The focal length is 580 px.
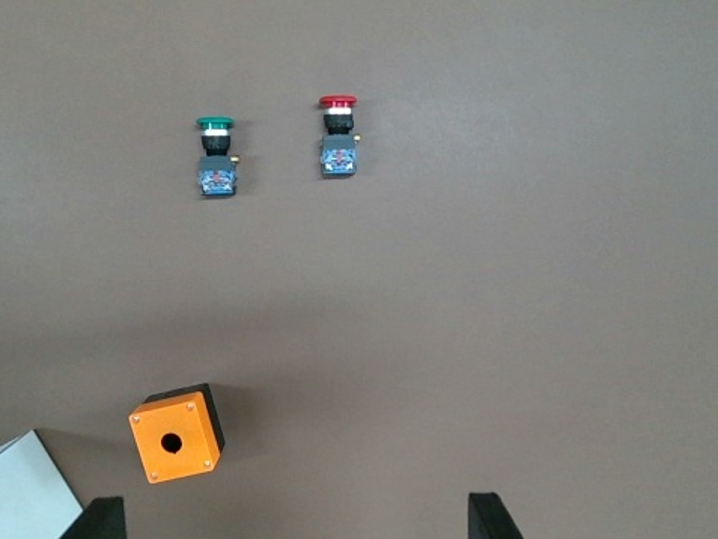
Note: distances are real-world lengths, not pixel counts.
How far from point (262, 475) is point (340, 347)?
0.583ft

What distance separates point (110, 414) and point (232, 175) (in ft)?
1.011

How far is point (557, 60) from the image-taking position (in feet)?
2.015

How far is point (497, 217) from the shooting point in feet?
2.073

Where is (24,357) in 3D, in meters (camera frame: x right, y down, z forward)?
(-0.378, 0.099, 0.636)

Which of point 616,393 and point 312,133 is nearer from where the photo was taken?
point 312,133

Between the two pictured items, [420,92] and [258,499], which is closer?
[420,92]

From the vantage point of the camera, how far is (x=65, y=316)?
2.073ft

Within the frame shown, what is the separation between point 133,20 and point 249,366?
384 millimetres

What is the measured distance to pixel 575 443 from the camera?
2.182ft

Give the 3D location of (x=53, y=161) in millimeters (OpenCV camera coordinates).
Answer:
(-327, -115, 612)

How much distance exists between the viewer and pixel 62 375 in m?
0.639

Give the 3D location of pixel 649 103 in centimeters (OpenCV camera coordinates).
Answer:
(30.2, -17.3, 62.2)

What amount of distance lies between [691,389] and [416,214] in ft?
1.212

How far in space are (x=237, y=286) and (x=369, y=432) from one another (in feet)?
0.730

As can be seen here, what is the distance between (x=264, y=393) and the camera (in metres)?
0.649

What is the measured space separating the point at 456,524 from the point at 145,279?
45.5 centimetres

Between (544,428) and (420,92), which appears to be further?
(544,428)

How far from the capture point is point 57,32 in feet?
1.958

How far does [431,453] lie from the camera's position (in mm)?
662

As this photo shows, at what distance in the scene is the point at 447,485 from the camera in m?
0.668
